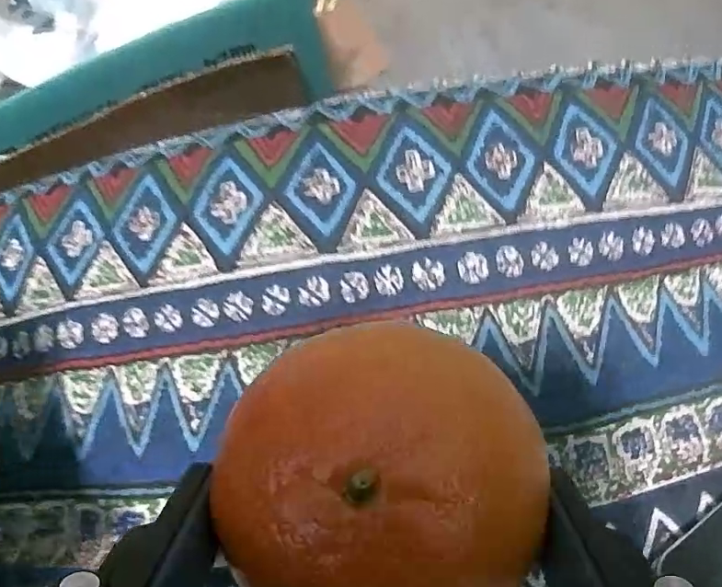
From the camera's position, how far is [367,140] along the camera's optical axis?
22.1cm

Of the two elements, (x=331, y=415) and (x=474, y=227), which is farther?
(x=474, y=227)

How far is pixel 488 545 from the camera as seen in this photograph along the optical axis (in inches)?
3.23

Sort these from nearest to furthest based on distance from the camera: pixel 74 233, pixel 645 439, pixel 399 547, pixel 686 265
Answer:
pixel 399 547, pixel 645 439, pixel 686 265, pixel 74 233

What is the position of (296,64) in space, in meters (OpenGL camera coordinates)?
(-0.049, 0.173, -0.404)

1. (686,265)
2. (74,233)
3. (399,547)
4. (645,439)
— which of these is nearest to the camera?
(399,547)

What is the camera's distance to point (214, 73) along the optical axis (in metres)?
0.384

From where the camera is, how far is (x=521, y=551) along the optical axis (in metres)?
0.086

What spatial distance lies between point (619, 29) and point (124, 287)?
95.9cm

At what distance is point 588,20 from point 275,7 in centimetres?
74.3

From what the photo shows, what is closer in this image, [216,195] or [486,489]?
[486,489]

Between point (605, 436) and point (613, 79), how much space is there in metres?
0.155

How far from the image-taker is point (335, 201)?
0.705 ft

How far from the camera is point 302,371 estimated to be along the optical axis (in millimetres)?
100

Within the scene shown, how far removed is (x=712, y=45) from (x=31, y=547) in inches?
45.12

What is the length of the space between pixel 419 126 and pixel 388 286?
6.7 centimetres

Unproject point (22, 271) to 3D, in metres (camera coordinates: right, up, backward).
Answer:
(-0.149, 0.012, -0.218)

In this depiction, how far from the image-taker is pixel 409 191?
0.214 meters

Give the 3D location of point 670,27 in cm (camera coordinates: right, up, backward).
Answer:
(56.3, 50.3, -85.2)

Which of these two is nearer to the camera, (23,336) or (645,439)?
(645,439)

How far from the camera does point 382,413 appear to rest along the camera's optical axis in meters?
0.089

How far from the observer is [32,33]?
38.0 cm
